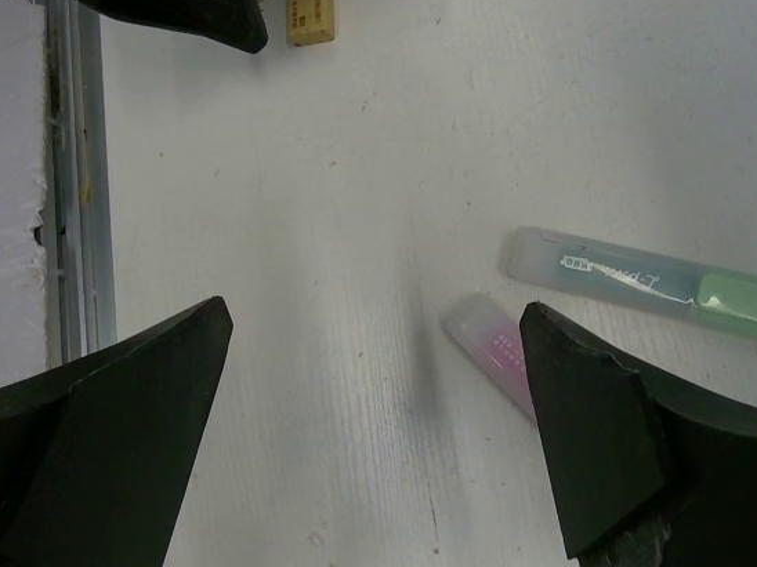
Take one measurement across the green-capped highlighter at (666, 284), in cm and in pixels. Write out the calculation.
True size ≈ 2.3 cm
Edges: (660, 314), (672, 259)
Size in pixels = sqrt((672 - 660)^2 + (314 - 259)^2) = 56 px
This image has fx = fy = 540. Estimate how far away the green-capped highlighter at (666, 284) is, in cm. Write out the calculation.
Distance from the camera = focal length * true size / size in pixels = 540 * 2.3 / 56 = 22.2 cm
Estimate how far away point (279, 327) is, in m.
0.265
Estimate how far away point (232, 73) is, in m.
0.297
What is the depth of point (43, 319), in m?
0.297
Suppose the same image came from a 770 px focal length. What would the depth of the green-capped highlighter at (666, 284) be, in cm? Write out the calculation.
Distance from the camera = focal length * true size / size in pixels = 770 * 2.3 / 56 = 31.6 cm
